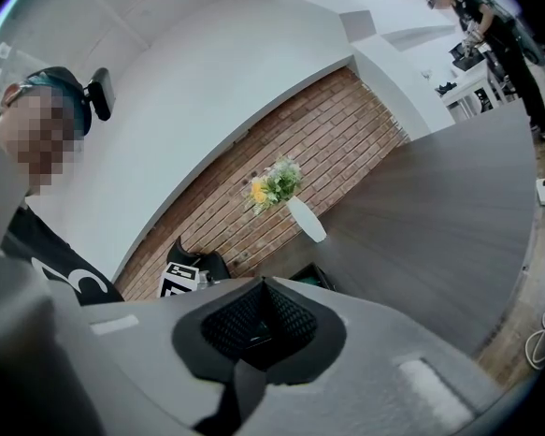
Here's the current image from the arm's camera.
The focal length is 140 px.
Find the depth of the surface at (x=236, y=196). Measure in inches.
32.0 inches or so.
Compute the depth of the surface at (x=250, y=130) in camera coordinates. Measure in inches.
Maybe 29.5 inches.
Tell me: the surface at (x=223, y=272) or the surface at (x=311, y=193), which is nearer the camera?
Going with the surface at (x=223, y=272).
